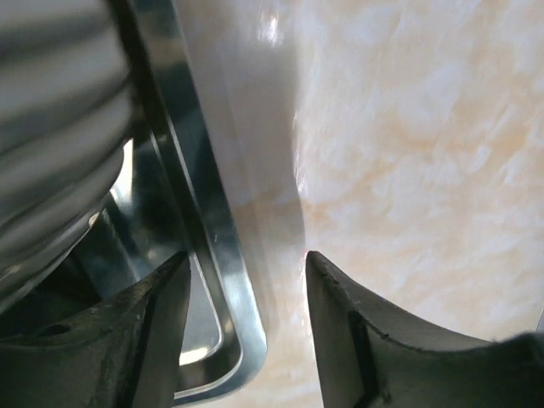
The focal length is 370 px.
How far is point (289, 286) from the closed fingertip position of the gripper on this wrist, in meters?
0.033

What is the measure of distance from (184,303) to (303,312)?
0.245 feet

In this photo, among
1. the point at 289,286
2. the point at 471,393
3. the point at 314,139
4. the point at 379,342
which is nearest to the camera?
the point at 471,393

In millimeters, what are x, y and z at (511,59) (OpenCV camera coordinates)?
(85, -51, 134)

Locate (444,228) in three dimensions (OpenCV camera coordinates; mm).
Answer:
(78, 11, 168)

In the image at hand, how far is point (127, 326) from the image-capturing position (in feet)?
0.242

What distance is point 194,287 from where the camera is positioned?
162 mm

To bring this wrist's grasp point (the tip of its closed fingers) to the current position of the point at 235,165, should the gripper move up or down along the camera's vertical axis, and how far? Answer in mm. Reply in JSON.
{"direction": "up", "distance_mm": 36}

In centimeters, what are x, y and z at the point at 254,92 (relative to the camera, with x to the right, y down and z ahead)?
(-0.6, -3.8, 12.5)

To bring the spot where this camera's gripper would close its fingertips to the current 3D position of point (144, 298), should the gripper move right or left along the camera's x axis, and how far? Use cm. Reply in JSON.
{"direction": "left", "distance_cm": 2.2}

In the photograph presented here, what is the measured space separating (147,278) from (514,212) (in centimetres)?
16.1

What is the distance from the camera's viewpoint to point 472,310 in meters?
0.200

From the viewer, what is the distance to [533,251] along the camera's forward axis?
0.605 ft

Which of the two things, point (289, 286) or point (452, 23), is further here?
point (289, 286)

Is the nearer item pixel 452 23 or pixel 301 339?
pixel 452 23

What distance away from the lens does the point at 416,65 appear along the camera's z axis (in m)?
0.129

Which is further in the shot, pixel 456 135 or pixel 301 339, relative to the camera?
pixel 301 339

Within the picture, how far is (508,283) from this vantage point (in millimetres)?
194

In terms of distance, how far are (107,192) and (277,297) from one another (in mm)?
89

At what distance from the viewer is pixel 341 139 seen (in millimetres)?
138

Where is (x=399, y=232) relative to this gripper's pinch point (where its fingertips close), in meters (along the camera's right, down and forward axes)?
(0.066, -0.009, 0.016)

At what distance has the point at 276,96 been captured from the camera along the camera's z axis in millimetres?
127

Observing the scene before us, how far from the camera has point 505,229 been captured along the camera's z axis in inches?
6.86

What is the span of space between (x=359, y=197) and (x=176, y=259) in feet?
0.252

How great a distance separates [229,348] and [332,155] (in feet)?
0.348

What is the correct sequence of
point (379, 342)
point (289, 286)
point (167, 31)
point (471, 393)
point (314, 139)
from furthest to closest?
1. point (289, 286)
2. point (314, 139)
3. point (167, 31)
4. point (379, 342)
5. point (471, 393)

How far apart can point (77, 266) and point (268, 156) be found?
90 mm
